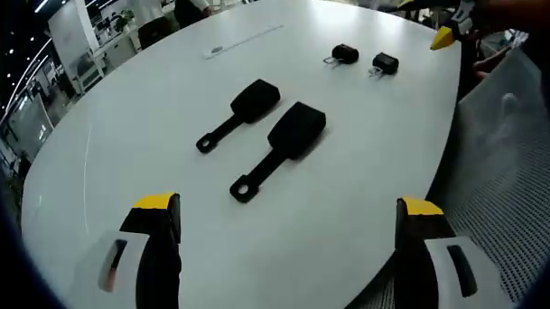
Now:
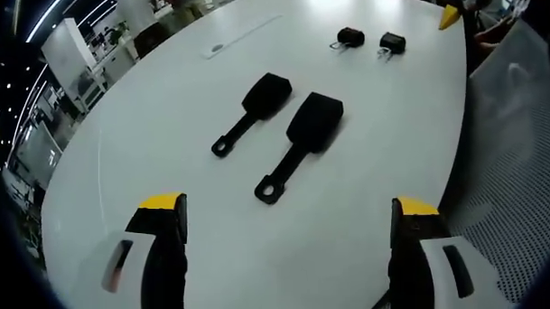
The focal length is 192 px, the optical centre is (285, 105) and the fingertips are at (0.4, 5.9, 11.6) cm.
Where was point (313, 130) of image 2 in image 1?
[293, 137]
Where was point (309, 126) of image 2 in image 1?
[290, 134]
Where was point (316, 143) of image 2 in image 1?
[295, 150]
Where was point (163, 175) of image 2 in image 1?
[148, 166]
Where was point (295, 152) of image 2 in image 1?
[274, 156]
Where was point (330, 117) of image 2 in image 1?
[312, 127]
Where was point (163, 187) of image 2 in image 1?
[148, 180]
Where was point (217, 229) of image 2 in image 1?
[190, 221]
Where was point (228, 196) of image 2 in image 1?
[205, 191]
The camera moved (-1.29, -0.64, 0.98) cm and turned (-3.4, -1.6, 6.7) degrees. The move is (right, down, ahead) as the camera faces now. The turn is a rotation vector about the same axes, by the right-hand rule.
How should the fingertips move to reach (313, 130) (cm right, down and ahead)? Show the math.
In image 1: (293, 137)
Lens distortion: small
Without the rotation = (293, 137) rotated by (3.4, 1.6, -6.7) degrees = (301, 124)
Disparity in x = 301 - 313 = -12 px
Pixels from centre = 301 - 285 = 16 px
Depth = (focal length * move right - pixels from centre * move ahead) / disparity = (192 * (-1.29) - 16 * 0.98) / (-12) = (-247.68 - 15.68) / (-12) = -263.36 / (-12) = 21.9 cm
Right of the camera = (x - centre x) * depth / focal length = (313 - 285) * 21.9 / 192 = 3.2 cm
Down from the camera = (y - centre y) * depth / focal length = (130 - 105) * 21.9 / 192 = 2.9 cm
Offset = (right, down, depth) - fingertips = (3.2, 2.9, 21.9) - (0.4, 5.9, 11.6) = (2.8, -3.0, 10.3) cm
Between the fingers? no
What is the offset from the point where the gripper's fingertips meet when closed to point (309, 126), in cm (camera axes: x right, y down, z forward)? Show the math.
In image 1: (290, 134)
Lens distortion: small
Without the rotation = (290, 134) rotated by (3.4, 1.6, -6.7) degrees = (298, 121)
Disparity in x = 298 - 309 = -11 px
Pixels from centre = 298 - 285 = 13 px
Depth = (focal length * move right - pixels from centre * move ahead) / disparity = (192 * (-1.29) - 13 * 0.98) / (-11) = (-247.68 - 12.74) / (-11) = -260.42 / (-11) = 23.7 cm
Right of the camera = (x - centre x) * depth / focal length = (309 - 285) * 23.7 / 192 = 3.0 cm
Down from the camera = (y - centre y) * depth / focal length = (126 - 105) * 23.7 / 192 = 2.6 cm
Offset = (right, down, depth) - fingertips = (3.0, 2.6, 23.7) - (0.4, 5.9, 11.6) = (2.6, -3.3, 12.1) cm
Between the fingers? no
